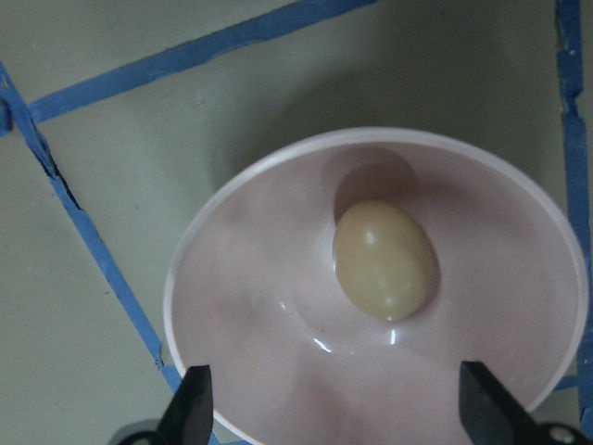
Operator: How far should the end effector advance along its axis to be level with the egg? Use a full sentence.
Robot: Counting only the direction the gripper points, the egg is ahead of the jaw tips by 2.6 cm.
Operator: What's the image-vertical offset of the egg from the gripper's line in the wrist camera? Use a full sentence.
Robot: The gripper's vertical error to the egg, expressed in its own frame, is 4.1 cm up.
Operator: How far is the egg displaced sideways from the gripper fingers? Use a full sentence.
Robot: With respect to the gripper tips, the lateral displacement of the egg is 2.4 cm right.
